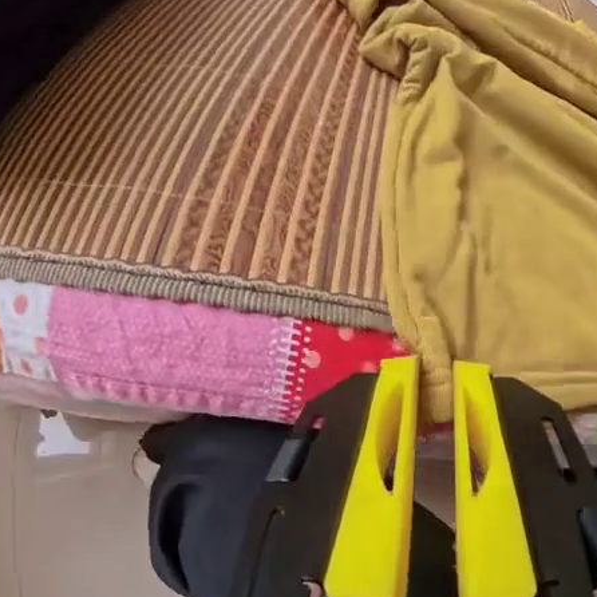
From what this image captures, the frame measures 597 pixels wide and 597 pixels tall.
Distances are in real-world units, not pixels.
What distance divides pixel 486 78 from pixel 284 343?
250 millimetres

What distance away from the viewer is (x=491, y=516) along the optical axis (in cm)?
6.0

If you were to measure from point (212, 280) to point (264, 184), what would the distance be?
64 mm

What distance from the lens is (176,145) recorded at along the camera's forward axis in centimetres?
22.2

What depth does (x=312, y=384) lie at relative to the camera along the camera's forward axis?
0.19 m

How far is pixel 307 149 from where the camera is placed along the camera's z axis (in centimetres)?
23.2

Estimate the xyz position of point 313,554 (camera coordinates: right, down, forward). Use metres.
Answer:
(0.000, 0.048, 0.063)

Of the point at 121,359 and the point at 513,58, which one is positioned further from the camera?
the point at 513,58

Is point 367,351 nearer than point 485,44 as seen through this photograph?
Yes

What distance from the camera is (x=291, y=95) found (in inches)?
9.84

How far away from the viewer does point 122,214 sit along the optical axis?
201 millimetres

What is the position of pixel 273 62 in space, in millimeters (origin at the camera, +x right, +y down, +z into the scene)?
(-30, -172, 262)

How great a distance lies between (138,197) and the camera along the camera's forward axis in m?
0.21

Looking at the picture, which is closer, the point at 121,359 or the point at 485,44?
the point at 121,359

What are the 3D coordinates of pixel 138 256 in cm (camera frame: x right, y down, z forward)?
(-8.2, -2.3, 19.3)

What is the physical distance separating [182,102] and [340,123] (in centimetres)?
10.4

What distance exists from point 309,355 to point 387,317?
4.5 cm

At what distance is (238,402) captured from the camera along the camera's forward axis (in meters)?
0.20

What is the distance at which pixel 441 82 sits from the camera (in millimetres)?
240

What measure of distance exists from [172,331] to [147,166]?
0.10 meters

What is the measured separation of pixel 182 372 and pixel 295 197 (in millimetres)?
110
